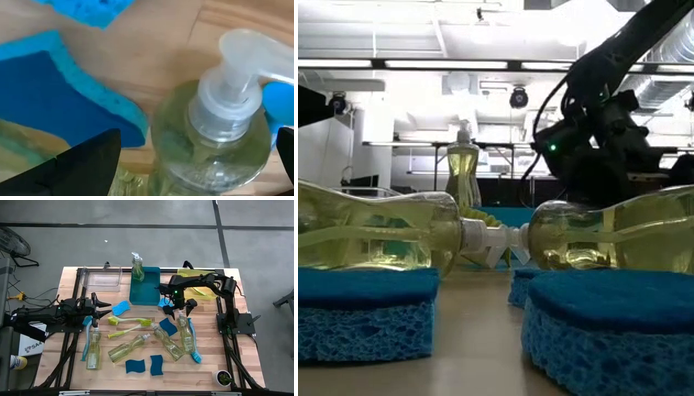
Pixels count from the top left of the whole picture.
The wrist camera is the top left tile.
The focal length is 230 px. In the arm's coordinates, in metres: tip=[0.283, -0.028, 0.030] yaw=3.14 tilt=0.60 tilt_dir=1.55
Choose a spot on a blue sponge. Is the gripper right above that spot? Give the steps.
Blue sponge: at (36, 97)
Spot straight below the gripper: (203, 136)
Error right in the picture: about -0.092 m
Error up in the picture: about -0.003 m
Picture right, in the arm's axes = (cos(yaw), sin(yaw)) = (cos(3.14), sin(3.14)) = (-1.000, 0.002)
Picture up, in the arm's axes = (-sin(yaw), cos(yaw)) = (-0.002, -1.000)
Move = error right * picture right + error up * picture up = -0.092 * (-1.000, 0.002) + (-0.003) * (-0.002, -1.000) = (0.092, 0.003) m
Goal = tip + move = (0.283, -0.028) + (0.092, 0.003) = (0.375, -0.025) m
Length of the move = sqrt(0.092^2 + 0.003^2) = 0.092 m
Lined up (within 0.02 m)? 0.092 >= 0.02, so no
